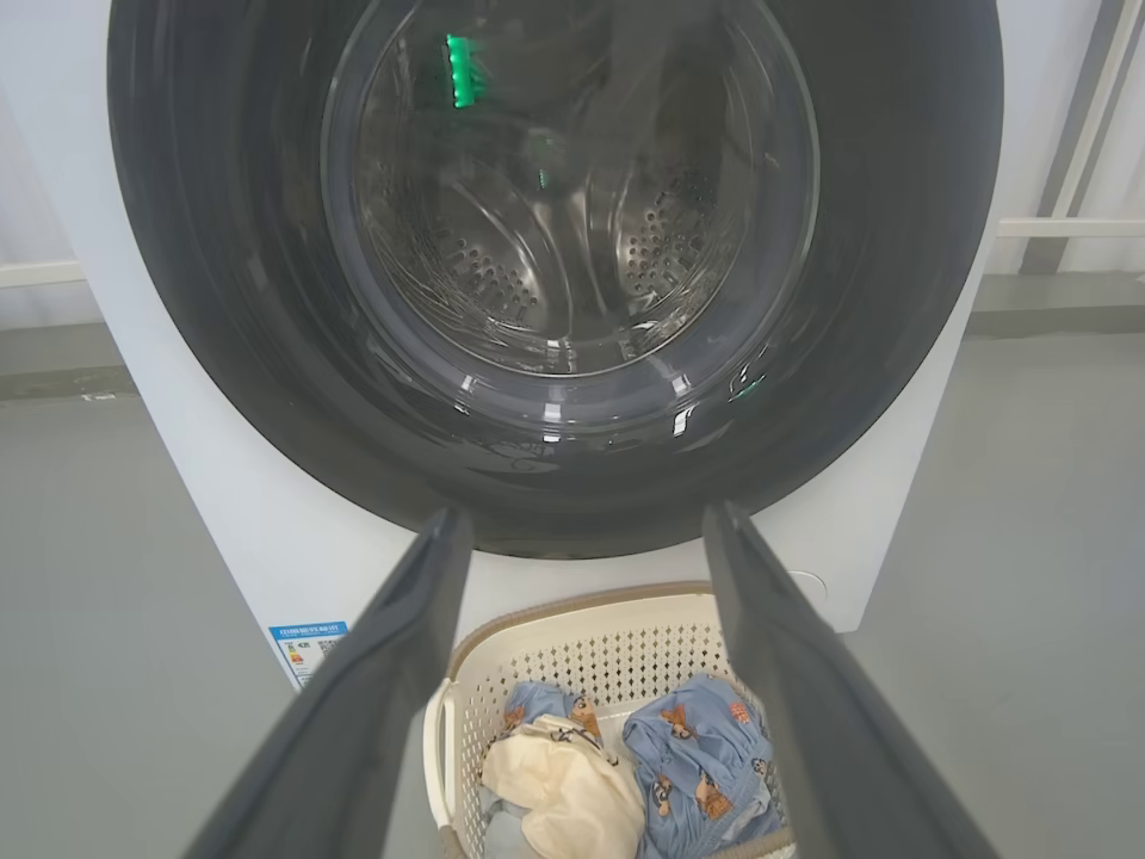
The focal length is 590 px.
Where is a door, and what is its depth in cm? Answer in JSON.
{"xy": [570, 395], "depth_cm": 44.8}
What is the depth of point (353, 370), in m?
0.368
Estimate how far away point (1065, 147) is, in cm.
123.3
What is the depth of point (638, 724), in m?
0.502
